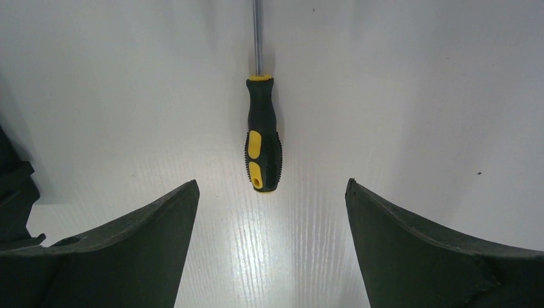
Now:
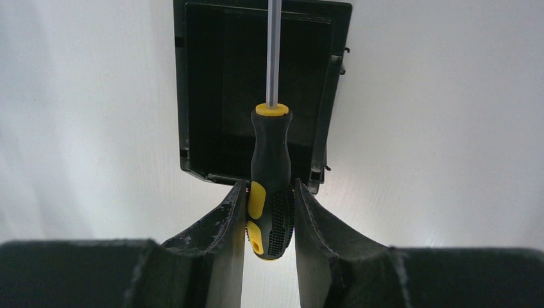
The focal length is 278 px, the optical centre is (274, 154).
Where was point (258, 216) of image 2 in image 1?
moved
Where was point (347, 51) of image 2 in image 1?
out of view
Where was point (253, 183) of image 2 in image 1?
on the gripper
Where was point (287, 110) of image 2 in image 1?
moved
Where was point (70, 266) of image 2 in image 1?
on the gripper
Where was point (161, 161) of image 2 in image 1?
out of view
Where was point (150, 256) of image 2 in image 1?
on the gripper
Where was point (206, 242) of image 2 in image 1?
on the gripper
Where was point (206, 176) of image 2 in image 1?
out of view
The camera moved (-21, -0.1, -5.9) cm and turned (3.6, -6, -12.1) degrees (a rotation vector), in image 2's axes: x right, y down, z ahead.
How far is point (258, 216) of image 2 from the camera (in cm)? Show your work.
Match in image 1: it moved, so can't triangulate
Depth ≈ 13.4 cm
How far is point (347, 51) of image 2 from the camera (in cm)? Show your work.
Match in image 1: out of view, so can't triangulate
Depth ≈ 24.9 cm
